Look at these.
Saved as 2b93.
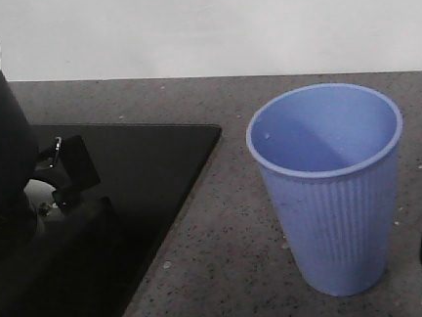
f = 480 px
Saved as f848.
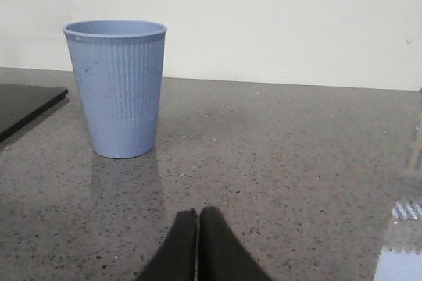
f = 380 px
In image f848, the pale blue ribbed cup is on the left.
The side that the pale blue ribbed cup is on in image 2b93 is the right.
